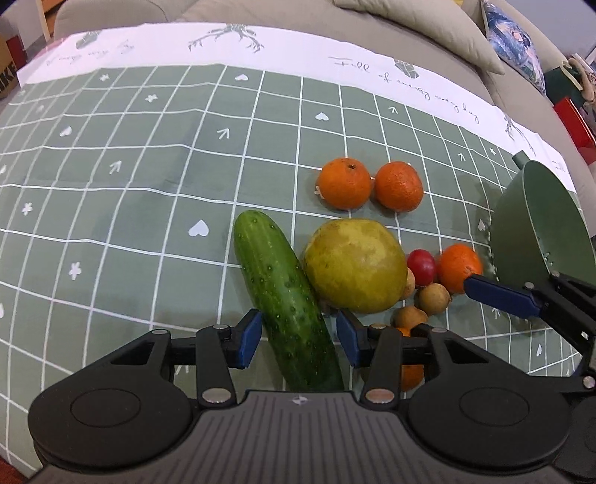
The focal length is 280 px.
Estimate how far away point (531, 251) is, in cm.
17.3
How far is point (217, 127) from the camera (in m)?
0.23
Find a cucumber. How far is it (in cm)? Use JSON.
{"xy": [278, 286], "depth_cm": 15.8}
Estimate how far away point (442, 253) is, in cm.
21.7
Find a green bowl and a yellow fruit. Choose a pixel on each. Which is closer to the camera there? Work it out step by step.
Green bowl: at (526, 251), depth ~ 17.8 cm
Yellow fruit: at (354, 263), depth ~ 15.1 cm
Depths: 15.1 < 17.8
Closer to the camera: yellow fruit
